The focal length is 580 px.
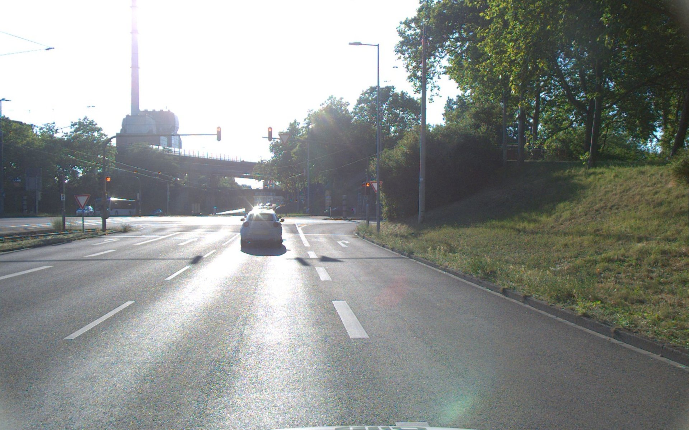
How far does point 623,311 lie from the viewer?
28.8 feet

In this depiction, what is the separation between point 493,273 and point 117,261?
10.5 m

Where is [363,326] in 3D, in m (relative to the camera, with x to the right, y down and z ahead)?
(0.19, 1.50, 7.86)

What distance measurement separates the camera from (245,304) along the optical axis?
373 inches

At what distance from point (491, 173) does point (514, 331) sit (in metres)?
34.5

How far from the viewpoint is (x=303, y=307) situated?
30.9 ft

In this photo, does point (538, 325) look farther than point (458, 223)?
No

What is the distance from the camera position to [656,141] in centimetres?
6055

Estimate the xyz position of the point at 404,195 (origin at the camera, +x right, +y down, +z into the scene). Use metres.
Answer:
(3.78, -1.08, 40.06)

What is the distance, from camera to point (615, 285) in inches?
443

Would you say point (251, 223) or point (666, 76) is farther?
point (666, 76)

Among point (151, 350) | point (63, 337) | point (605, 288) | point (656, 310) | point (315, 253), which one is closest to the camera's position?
point (151, 350)

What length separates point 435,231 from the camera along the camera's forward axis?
28.5 meters

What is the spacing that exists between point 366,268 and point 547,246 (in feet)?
18.6

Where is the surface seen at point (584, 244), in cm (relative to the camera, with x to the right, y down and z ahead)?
(654, 88, 1622)

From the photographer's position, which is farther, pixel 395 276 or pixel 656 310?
pixel 395 276

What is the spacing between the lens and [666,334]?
710 cm

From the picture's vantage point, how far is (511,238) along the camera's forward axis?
66.9 ft

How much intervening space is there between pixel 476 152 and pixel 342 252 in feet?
63.1

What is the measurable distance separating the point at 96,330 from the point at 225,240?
20274 millimetres

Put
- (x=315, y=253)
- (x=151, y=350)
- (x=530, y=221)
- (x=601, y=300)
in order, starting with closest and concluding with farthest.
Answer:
(x=151, y=350) < (x=601, y=300) < (x=315, y=253) < (x=530, y=221)

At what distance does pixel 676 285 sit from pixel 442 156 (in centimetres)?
2897

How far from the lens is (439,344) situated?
6.91m
